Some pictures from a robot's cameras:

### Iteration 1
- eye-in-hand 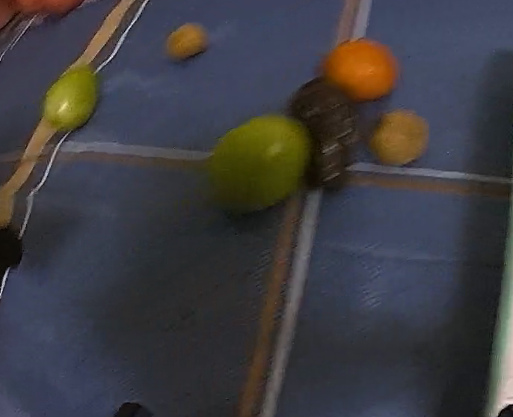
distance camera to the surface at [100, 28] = 39.7cm.

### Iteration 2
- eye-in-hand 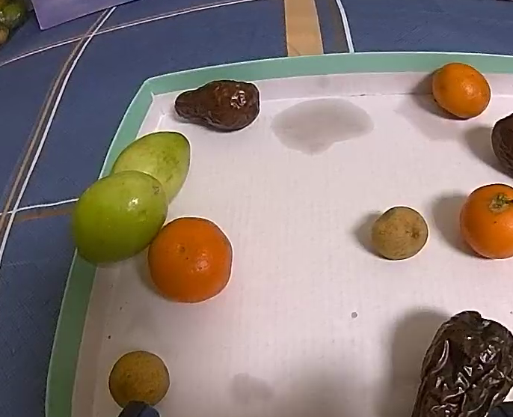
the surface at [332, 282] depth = 20.8cm.
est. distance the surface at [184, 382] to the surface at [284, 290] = 6.2cm.
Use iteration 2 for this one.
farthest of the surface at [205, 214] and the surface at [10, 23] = The surface at [10, 23].
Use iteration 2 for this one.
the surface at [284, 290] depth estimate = 21.0cm.
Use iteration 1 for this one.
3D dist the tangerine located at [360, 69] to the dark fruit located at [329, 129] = 4.4cm.
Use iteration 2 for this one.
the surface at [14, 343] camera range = 22.3cm.
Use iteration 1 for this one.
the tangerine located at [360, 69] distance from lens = 21.8cm.
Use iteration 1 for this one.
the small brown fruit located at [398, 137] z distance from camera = 19.8cm.
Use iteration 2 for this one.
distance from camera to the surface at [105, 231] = 19.6cm.
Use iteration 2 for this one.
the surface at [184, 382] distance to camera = 19.1cm.
